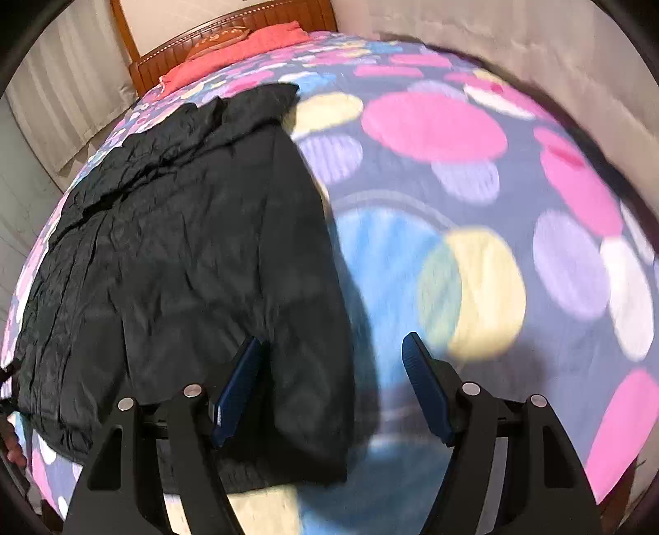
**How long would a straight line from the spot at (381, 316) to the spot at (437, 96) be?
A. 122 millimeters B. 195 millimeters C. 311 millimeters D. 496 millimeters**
C

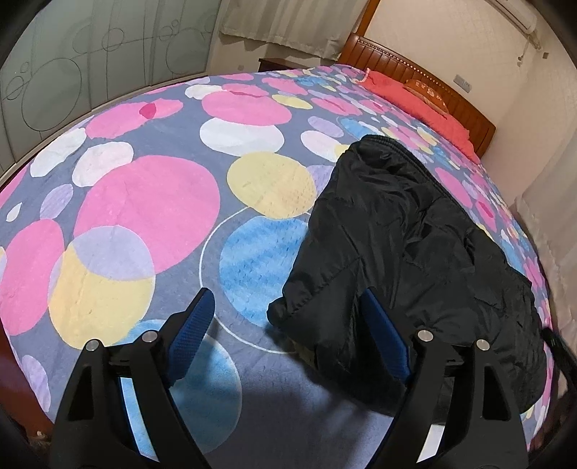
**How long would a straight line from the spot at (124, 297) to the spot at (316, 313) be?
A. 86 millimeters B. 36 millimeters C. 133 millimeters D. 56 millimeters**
C

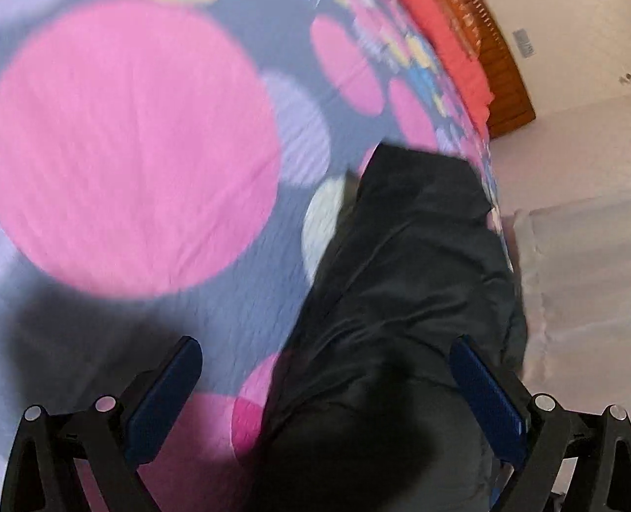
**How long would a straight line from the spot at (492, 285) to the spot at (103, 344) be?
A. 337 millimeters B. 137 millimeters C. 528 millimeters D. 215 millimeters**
D

